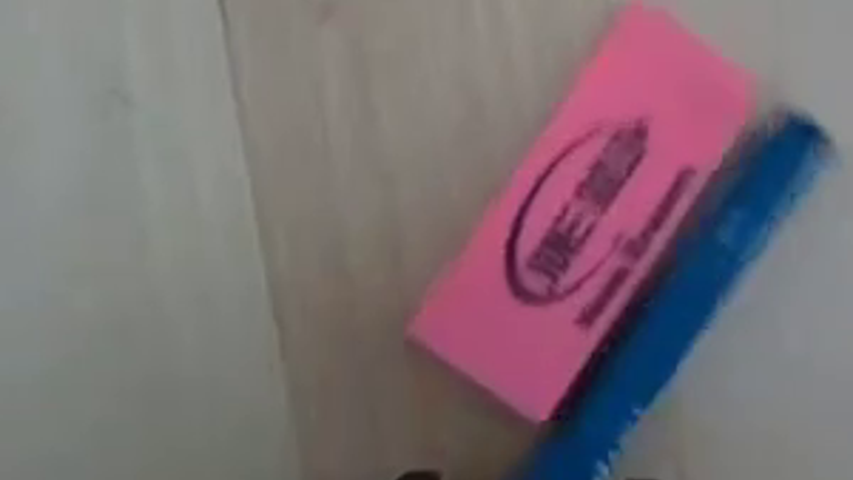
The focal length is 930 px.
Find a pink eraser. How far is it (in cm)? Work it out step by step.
Location: (541, 282)
Edge pixels: (472, 380), (701, 44)
Size in pixels = sqrt((701 - 472)**2 + (380 - 44)**2) = 407 px
True size ~ 4.9 cm
Distance from the camera = focal length * true size / size in pixels = 930 * 4.9 / 407 = 11.2 cm
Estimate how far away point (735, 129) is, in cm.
10.8
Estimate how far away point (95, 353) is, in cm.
10.8
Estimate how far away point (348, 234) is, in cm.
11.0
